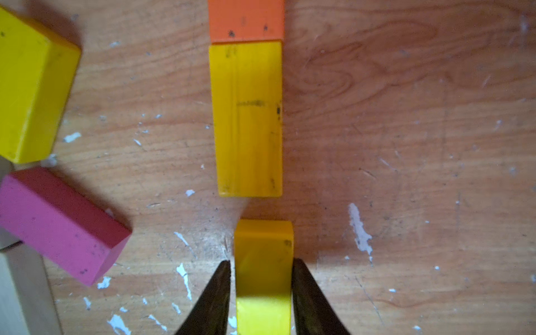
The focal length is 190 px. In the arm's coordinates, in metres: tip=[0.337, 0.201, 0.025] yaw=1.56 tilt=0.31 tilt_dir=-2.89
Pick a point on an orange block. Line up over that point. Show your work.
Orange block: pixel (246, 20)
Going straight down, the gripper lands at: (263, 270)
Error right in the picture ~ -0.007 m
Error up in the picture ~ 0.104 m
Picture right, in the arm's axes = (cos(yaw), sin(yaw)) = (cos(1.56), sin(1.56)) = (0.011, 1.000)
Picture up, in the arm's axes = (-sin(yaw), cos(yaw)) = (-1.000, 0.011)
Move = error right * picture right + error up * picture up = -0.007 * (0.011, 1.000) + 0.104 * (-1.000, 0.011) = (-0.104, -0.006) m
Target = tip + move = (0.337, 0.201) + (-0.104, -0.006) = (0.233, 0.195) m
Distance to move = sqrt((-0.104)**2 + (-0.006)**2) = 0.104 m
Lined up before moving (within 0.02 m)? 0.104 >= 0.02, so no
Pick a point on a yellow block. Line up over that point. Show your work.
Yellow block: pixel (262, 241)
Going straight down, the gripper lands at: (263, 270)
Error right in the picture ~ 0.000 m
Error up in the picture ~ 0.019 m
Picture right, in the arm's axes = (cos(yaw), sin(yaw)) = (cos(1.56), sin(1.56)) = (0.011, 1.000)
Picture up, in the arm's axes = (-sin(yaw), cos(yaw)) = (-1.000, 0.011)
Move = error right * picture right + error up * picture up = 0.000 * (0.011, 1.000) + 0.019 * (-1.000, 0.011) = (-0.019, 0.000) m
Target = tip + move = (0.337, 0.201) + (-0.019, 0.000) = (0.318, 0.201) m
Distance to move = sqrt((-0.019)**2 + 0.000**2) = 0.019 m
Lined up before moving (within 0.02 m)? 0.019 < 0.02, so yes
